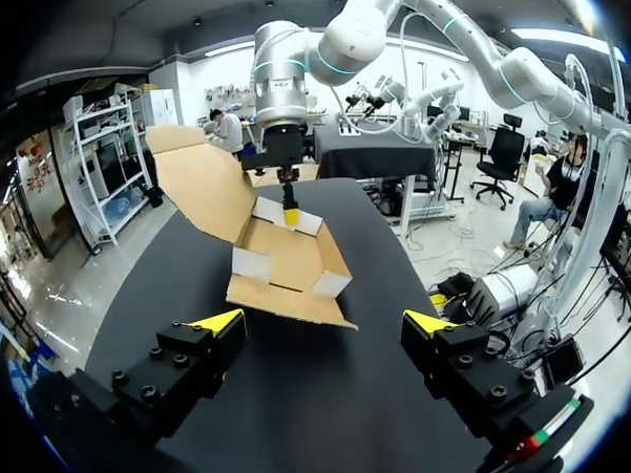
Determine whether pixel x=162, y=224 or pixel x=328, y=380 is closer to the camera.
pixel x=328, y=380
Quick one: depth of pixel x=198, y=119?
154.5 inches
What is the distance between pixel x=162, y=224 and pixel x=198, y=119, measured point to point?
118.8 inches
Between pixel x=270, y=248 and pixel x=328, y=380, how far is it?
8.6 inches
Depth check: is pixel x=270, y=248 in front of pixel x=296, y=232 from the camera's point of view? Return a boolean.
true
Can you tell how far pixel x=236, y=392 is from the camera?
9.0 inches
